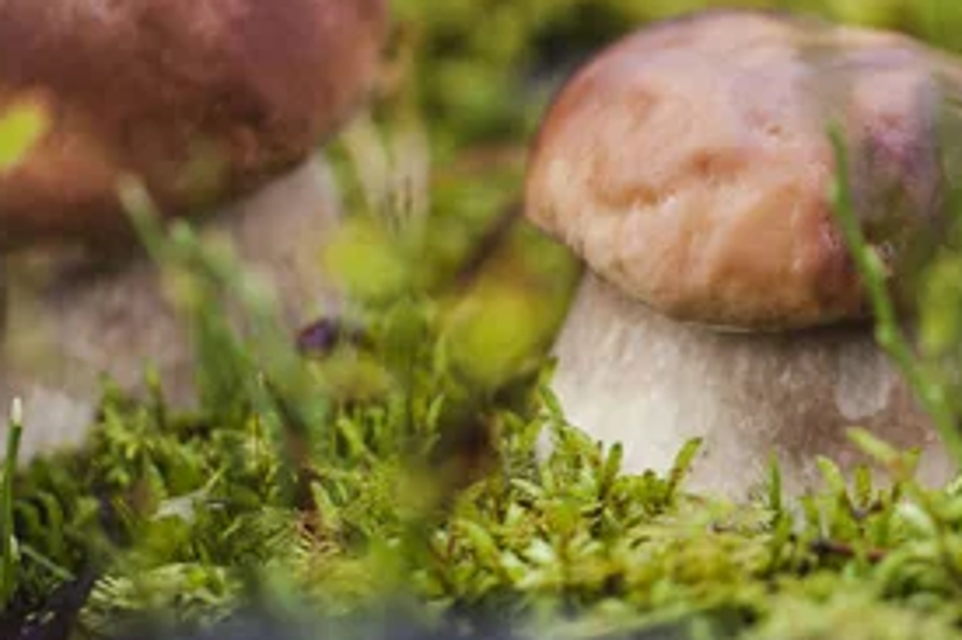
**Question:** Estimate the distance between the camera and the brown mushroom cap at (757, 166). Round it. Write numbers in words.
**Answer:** Twenty-five centimetres

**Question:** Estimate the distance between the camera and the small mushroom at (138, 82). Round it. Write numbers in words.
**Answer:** Twenty-seven centimetres

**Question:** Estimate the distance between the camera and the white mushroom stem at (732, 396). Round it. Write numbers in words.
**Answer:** Twenty-six centimetres

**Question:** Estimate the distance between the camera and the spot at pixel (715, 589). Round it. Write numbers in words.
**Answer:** Twenty-two centimetres

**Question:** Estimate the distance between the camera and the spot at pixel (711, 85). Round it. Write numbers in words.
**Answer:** Twenty-five centimetres

